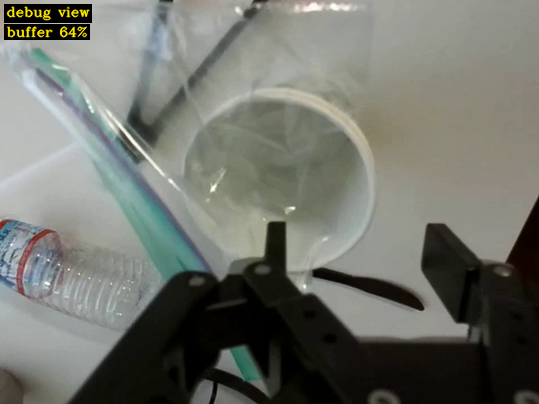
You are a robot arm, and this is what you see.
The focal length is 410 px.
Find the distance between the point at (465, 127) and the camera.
The camera is 27.4 centimeters from the point at (465, 127).
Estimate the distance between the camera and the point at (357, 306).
I'd estimate 36.3 centimeters.
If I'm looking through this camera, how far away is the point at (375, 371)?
About 7.5 centimeters.
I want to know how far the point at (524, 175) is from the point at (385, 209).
My estimate is 9.5 centimeters.
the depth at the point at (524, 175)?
28.1 centimeters.
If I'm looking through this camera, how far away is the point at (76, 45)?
It's 30.2 centimeters away.
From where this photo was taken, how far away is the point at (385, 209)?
I'd say 31.4 centimeters.
